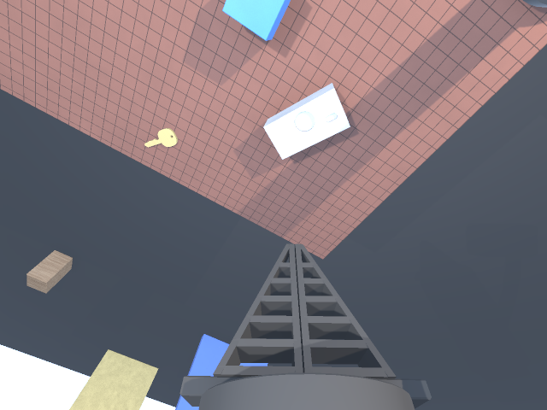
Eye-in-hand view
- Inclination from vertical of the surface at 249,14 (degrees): 90
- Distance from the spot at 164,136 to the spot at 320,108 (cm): 23.5
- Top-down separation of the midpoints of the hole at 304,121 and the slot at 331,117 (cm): 3.2
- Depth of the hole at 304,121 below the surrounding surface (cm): 0.3
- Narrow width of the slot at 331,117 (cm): 0.8
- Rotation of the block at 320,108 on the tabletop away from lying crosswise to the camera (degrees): 30
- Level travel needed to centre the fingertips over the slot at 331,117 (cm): 3.4
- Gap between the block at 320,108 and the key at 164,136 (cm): 14.3
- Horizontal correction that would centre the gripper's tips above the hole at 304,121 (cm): 1.1
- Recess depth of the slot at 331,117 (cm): 0.3
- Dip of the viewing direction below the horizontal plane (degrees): 55
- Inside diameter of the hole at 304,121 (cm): 2.5
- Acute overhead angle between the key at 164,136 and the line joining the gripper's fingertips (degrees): 18
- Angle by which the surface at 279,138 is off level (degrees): 0
